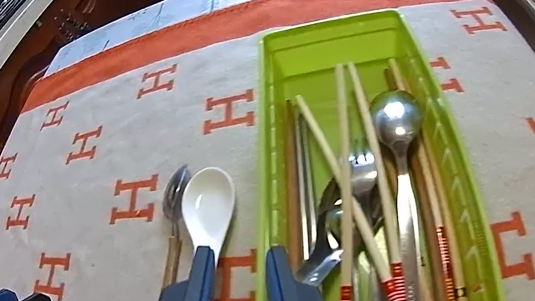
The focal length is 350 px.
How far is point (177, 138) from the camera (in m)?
0.307
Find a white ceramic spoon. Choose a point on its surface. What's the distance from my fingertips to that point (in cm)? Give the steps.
Where the fingertips would meet: at (241, 262), depth ≈ 12.9 cm
White ceramic spoon: at (207, 207), depth ≈ 24.8 cm
Forward = object depth - fingertip depth = 24.8 - 12.9 = 11.9 cm
Right of the fingertips ≈ -2.4 cm
Down from the fingertips ≈ -0.7 cm
Straight-line distance = √(forward² + right² + down²) = √(11.9² + (-2.4)² + (-0.7)²) = 12.2 cm
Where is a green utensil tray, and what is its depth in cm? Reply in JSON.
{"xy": [272, 129], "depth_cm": 22.8}
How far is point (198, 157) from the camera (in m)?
0.286
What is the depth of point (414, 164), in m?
0.203
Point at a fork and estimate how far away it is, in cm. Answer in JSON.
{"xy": [362, 168], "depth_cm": 20.0}
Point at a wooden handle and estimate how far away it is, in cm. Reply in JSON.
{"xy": [172, 260], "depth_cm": 23.7}
